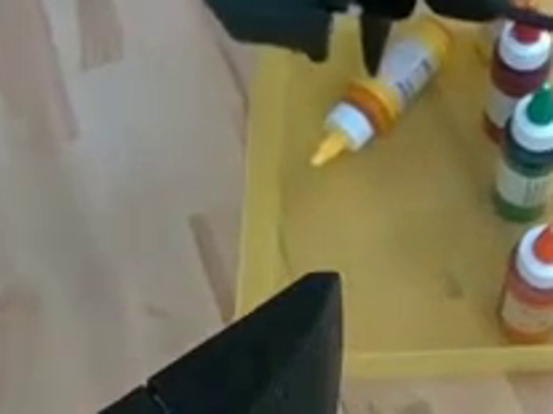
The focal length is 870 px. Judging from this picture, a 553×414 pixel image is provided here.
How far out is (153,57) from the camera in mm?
593

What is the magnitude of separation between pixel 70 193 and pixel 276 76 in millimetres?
142

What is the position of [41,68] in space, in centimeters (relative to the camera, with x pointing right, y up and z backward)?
(-14.8, 9.1, -60.1)

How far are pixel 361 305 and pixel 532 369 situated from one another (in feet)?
0.34

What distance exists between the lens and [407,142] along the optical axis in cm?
53.8

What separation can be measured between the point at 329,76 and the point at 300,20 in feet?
0.67

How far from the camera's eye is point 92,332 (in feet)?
1.69

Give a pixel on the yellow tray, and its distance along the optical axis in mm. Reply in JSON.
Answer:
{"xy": [383, 273], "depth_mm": 503}

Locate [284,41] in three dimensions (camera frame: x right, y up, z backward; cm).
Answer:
(0.5, 7.1, -37.4)

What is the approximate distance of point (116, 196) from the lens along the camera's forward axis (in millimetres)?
551

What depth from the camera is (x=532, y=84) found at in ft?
1.50

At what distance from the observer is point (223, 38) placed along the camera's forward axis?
23.33 inches

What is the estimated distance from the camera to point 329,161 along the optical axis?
540 mm

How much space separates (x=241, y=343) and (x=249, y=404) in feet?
0.05

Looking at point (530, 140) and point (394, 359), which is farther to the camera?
point (394, 359)

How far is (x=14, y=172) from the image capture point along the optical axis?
1.865 feet
